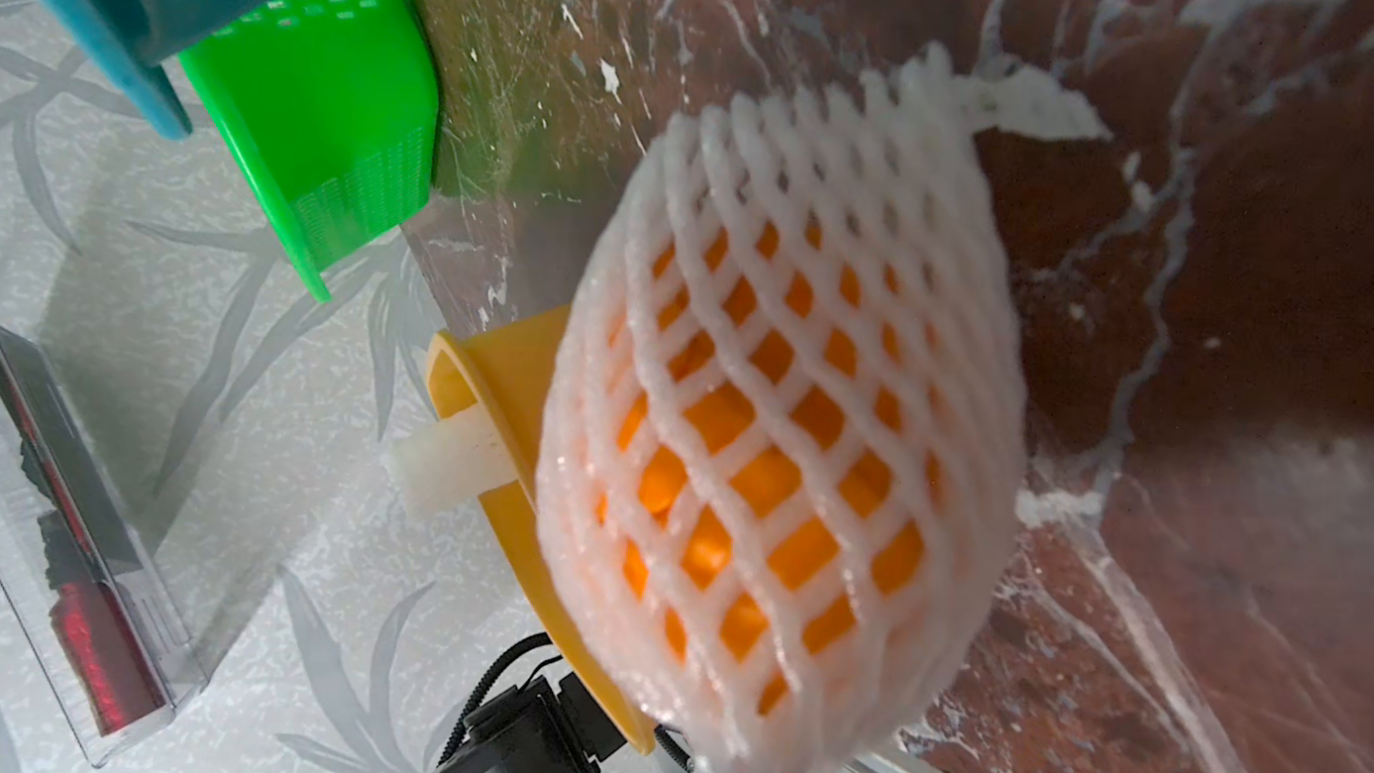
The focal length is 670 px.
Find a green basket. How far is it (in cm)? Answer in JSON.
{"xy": [316, 82], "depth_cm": 29.7}
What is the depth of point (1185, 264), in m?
0.088
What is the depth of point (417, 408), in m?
0.750
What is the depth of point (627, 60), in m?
0.183
